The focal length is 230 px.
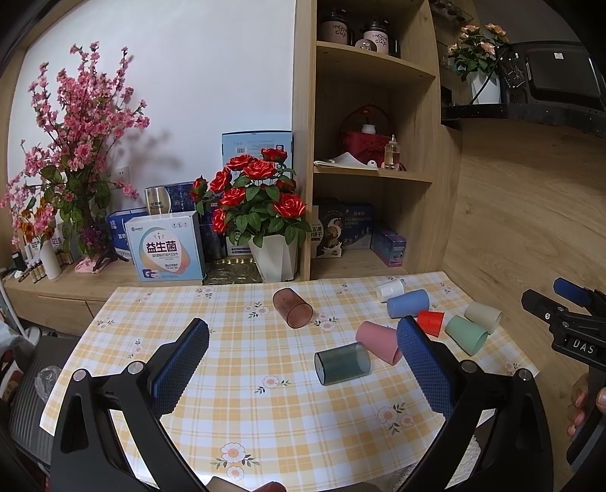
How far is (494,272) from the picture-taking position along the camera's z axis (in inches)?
21.16

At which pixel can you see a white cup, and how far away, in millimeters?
(390, 290), 614 millimeters

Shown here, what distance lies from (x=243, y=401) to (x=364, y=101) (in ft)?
3.594

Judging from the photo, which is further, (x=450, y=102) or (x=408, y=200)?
(x=408, y=200)

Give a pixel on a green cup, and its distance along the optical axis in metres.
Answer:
(466, 334), 0.425 metres

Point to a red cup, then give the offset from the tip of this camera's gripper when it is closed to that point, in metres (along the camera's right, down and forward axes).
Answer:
[431, 322], offset (0.315, 0.137, 0.355)

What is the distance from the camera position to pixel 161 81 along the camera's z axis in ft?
2.228

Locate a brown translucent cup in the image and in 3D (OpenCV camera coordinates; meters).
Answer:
[292,307], at (-0.020, 0.128, 0.519)

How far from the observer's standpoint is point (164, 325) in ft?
1.675

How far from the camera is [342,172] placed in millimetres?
598

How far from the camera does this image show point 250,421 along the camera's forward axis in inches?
12.27

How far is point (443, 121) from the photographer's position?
0.576 metres

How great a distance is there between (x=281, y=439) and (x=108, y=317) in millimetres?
590

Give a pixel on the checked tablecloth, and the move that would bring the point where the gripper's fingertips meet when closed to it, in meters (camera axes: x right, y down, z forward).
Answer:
(242, 382), offset (-0.112, 0.217, 0.257)

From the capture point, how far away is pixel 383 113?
80.6cm

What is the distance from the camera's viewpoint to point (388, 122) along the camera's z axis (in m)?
0.833

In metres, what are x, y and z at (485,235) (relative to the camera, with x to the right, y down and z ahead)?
(0.588, -0.052, 0.573)

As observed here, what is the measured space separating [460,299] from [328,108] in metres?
0.881

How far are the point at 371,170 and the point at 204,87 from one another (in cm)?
77.2

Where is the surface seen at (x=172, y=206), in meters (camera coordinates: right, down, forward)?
(-0.482, -0.168, 0.762)

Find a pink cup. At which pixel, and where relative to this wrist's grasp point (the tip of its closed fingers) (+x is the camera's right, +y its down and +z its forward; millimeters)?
(377, 341), offset (155, 149, 305)

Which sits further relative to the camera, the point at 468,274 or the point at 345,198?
the point at 345,198

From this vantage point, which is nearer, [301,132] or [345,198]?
[301,132]
